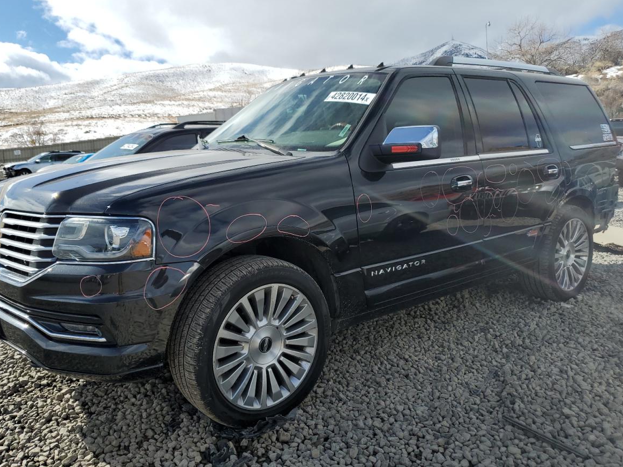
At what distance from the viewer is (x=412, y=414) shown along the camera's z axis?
269 centimetres

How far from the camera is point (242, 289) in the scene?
7.57 ft

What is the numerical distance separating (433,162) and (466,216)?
47cm

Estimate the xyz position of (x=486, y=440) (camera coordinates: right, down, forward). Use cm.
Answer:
(89, 106, 246)

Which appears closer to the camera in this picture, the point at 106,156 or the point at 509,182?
the point at 509,182

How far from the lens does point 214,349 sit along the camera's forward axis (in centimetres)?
228

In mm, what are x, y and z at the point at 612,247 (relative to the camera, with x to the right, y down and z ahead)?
(3854, 182, 6230)

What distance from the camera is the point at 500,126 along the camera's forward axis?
3692mm

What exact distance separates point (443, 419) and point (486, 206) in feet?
5.17

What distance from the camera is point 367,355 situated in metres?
3.36

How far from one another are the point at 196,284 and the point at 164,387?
1.04 meters

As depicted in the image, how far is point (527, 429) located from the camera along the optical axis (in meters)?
2.54

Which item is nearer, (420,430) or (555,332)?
(420,430)

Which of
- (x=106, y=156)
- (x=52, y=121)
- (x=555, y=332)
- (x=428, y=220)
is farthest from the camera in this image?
(x=52, y=121)

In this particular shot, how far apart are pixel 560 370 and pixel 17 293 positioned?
3196 mm

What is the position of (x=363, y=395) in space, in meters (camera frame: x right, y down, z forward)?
(0.31, 0.97, 2.87)

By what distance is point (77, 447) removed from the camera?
2413mm

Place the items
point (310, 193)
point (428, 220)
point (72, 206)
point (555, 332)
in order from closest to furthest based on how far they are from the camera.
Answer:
point (72, 206) → point (310, 193) → point (428, 220) → point (555, 332)

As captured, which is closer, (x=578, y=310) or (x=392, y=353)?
(x=392, y=353)

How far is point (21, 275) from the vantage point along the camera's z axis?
7.51ft

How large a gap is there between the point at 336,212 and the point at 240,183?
0.59m

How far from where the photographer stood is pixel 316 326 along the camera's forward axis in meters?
2.63

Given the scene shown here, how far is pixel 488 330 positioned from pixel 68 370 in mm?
2988
